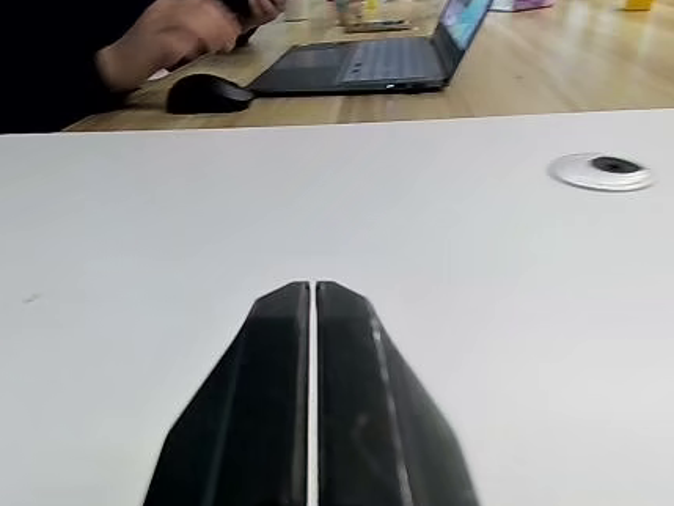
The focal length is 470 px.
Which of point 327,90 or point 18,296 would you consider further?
point 327,90

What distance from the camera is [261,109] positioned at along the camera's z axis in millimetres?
532

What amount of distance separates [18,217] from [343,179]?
224 millimetres

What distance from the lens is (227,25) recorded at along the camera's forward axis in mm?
651

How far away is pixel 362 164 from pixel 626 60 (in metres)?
0.43

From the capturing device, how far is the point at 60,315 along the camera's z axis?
0.22m

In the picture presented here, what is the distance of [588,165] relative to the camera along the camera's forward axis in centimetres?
32.3

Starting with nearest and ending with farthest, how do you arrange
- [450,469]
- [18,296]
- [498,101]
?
[450,469]
[18,296]
[498,101]

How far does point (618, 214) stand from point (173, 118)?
0.45 meters

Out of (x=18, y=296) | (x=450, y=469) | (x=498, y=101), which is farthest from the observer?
(x=498, y=101)

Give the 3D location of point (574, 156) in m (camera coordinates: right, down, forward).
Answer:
(0.159, -0.065, 0.335)

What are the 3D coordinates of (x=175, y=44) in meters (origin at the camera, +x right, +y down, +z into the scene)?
(-0.217, -0.279, 0.617)

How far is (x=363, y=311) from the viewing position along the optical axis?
80 millimetres

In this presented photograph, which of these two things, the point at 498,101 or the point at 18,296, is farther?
the point at 498,101

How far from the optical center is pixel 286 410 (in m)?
0.06

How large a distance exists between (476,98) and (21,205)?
42.5 centimetres

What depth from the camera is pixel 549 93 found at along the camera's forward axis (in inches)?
19.52

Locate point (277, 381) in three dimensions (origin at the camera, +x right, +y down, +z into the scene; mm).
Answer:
(-8, 18, 65)

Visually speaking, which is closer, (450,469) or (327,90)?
(450,469)

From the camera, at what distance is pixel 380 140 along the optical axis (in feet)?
1.26

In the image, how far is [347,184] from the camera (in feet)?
1.06

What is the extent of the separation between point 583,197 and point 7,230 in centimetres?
36.0

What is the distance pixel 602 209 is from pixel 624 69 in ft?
1.20
